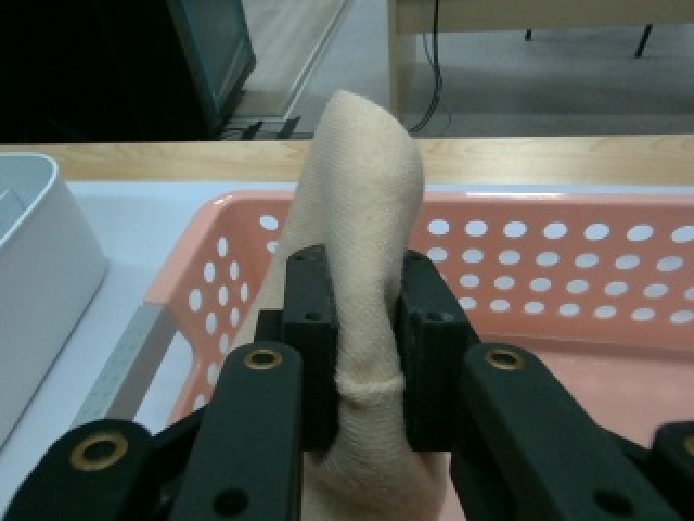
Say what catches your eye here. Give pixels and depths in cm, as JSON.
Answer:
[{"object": "beige sock", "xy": [358, 218], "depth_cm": 8.1}]

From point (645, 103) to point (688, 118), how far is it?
0.134 m

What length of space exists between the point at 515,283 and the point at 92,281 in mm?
244

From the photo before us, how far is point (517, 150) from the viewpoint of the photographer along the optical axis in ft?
1.244

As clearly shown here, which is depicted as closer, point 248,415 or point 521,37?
point 248,415

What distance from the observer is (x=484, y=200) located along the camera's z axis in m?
0.192

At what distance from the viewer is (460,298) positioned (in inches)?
9.06

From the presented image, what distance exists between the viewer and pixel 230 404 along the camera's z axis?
5.9 cm

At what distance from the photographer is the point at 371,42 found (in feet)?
7.011

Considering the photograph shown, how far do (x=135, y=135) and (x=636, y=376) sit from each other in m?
1.420

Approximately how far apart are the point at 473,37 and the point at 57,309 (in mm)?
2176

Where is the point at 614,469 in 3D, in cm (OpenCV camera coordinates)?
(2.8, 2.2, 5.0)

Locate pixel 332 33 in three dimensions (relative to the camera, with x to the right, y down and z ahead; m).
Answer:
(-0.071, -1.089, 2.256)

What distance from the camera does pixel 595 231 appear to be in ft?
0.630

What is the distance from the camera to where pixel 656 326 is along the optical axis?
0.722ft

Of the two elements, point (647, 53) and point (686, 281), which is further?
point (647, 53)

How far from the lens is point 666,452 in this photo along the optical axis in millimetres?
54

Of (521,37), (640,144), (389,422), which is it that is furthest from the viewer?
(521,37)
